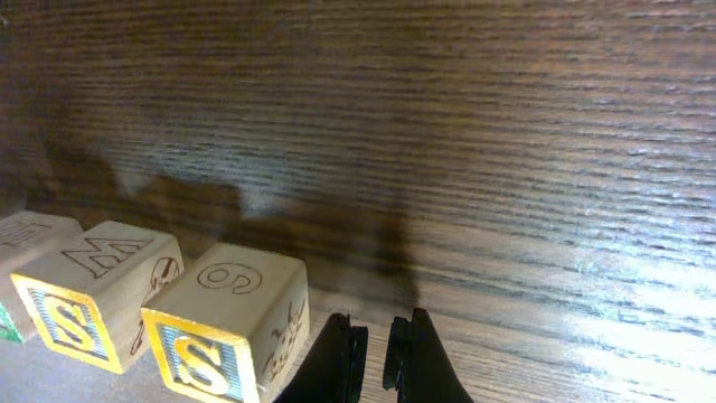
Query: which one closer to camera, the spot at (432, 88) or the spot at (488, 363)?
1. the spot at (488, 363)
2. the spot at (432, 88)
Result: 2
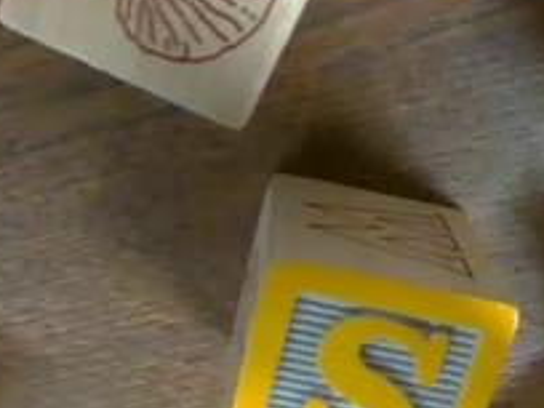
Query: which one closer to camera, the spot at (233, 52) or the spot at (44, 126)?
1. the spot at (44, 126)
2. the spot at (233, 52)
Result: 2
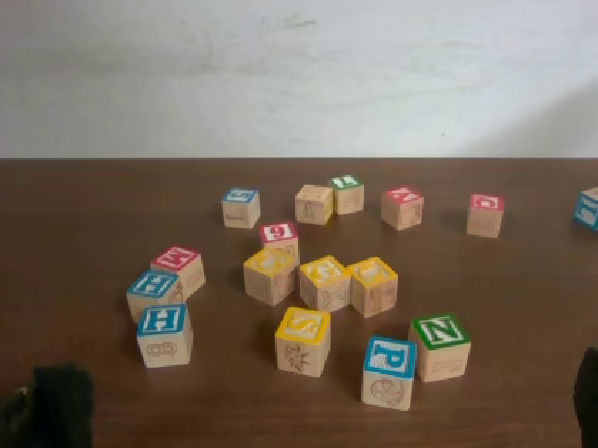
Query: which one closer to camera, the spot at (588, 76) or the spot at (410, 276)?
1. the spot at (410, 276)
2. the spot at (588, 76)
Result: 1
